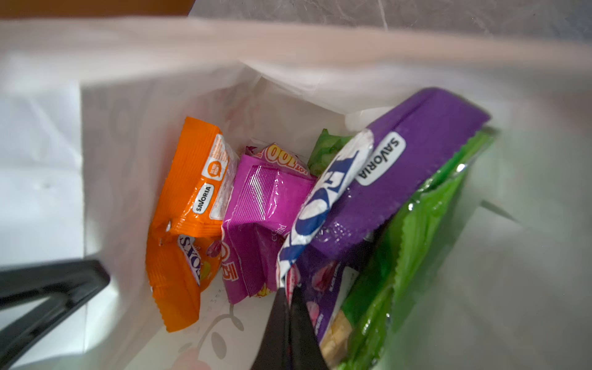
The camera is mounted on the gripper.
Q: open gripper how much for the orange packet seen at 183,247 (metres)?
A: 0.047 meters.
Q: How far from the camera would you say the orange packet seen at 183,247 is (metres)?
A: 0.149 meters.
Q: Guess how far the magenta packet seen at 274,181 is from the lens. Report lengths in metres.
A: 0.162 meters.
